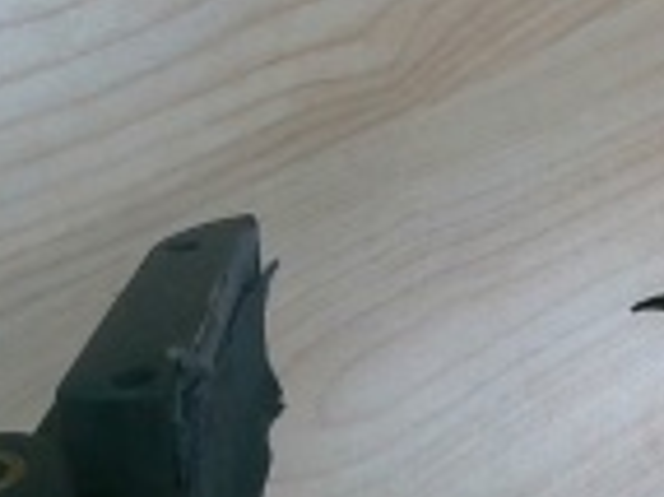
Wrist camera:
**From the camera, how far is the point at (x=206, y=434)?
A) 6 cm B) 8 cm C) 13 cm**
B)

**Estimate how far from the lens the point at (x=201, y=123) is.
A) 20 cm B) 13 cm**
A)

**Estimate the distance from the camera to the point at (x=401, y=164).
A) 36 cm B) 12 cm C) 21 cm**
C)

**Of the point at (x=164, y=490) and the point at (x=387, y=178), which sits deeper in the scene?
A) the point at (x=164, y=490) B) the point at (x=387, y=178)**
B)

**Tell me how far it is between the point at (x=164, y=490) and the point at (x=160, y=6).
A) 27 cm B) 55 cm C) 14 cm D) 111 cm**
C)

